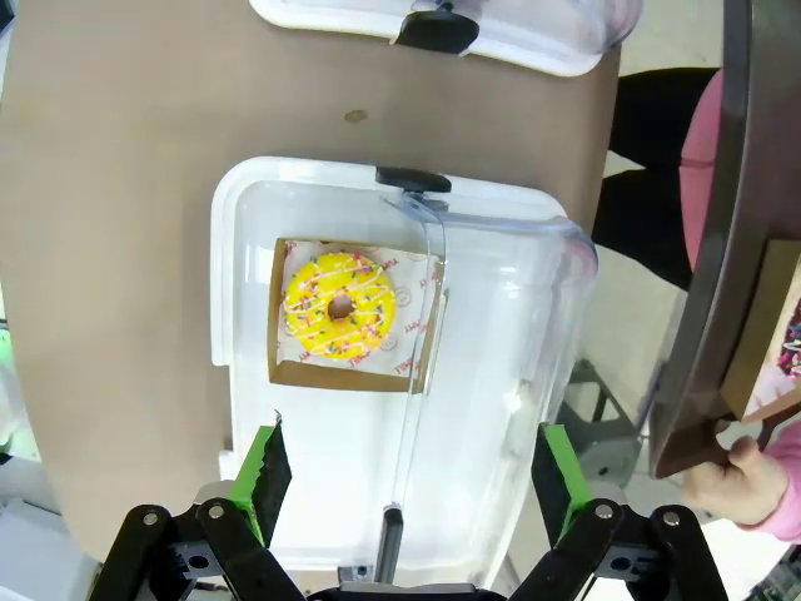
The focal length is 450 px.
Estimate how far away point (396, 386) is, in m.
0.408
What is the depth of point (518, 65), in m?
0.348
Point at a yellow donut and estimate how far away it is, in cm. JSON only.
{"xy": [341, 297], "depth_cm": 36.8}
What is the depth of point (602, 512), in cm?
8.8
